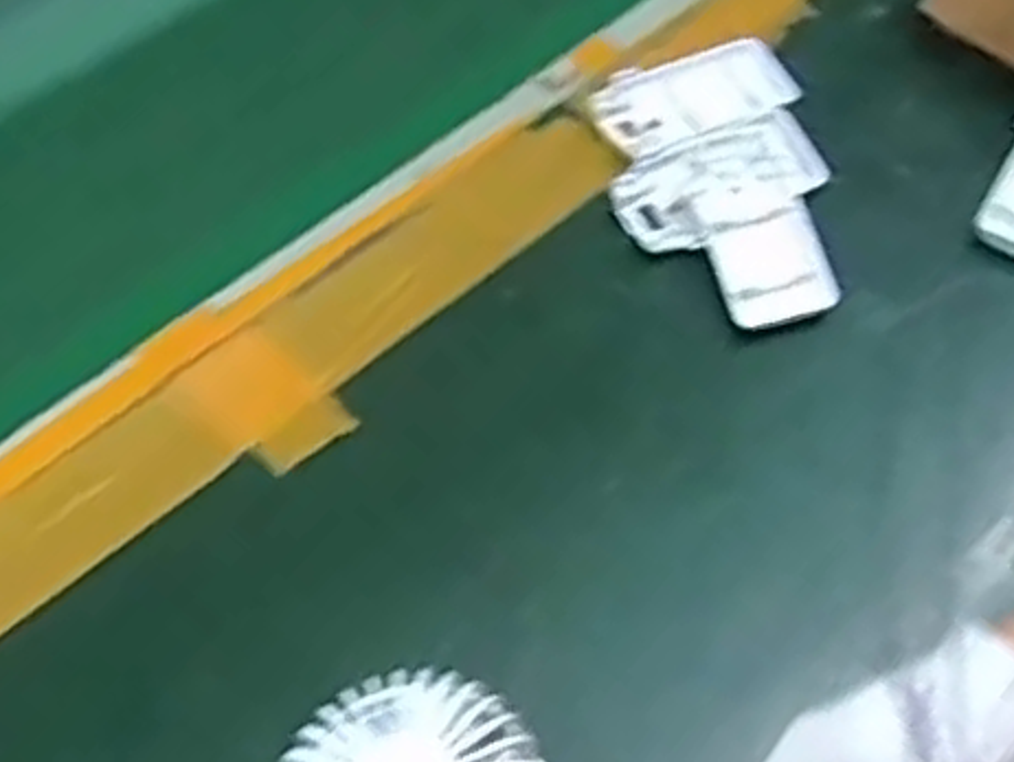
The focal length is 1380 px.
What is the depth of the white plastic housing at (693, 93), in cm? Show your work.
Edges: (595, 131), (783, 64)
Physical span ≈ 9.7 cm
Span in pixels = √((783 − 595)² + (131 − 64)²) = 200 px
Distance from the camera = focal length × physical span / span in pixels = 1380 × 9.7 / 200 = 66.9 cm
